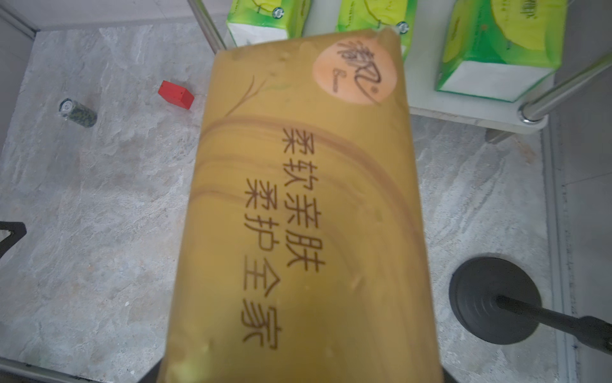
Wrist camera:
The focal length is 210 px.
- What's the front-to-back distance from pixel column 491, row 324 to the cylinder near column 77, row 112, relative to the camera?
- Taking pixel column 491, row 324 as the reference, the cylinder near column 77, row 112 is farther away by 156 millimeters.
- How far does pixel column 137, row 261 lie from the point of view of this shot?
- Along the camera's viewing axis, pixel column 137, row 261 is 417 millimeters out.
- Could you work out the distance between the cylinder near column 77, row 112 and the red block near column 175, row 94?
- As the crow flies, the cylinder near column 77, row 112 to the red block near column 175, row 94 is 227 millimeters.
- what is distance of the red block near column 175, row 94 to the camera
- In camera coordinates, the red block near column 175, row 94 has a depth of 434 millimeters.
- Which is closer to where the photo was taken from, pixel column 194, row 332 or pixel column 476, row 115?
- Of pixel column 194, row 332 and pixel column 476, row 115, the one in front from the camera's view is pixel column 194, row 332.
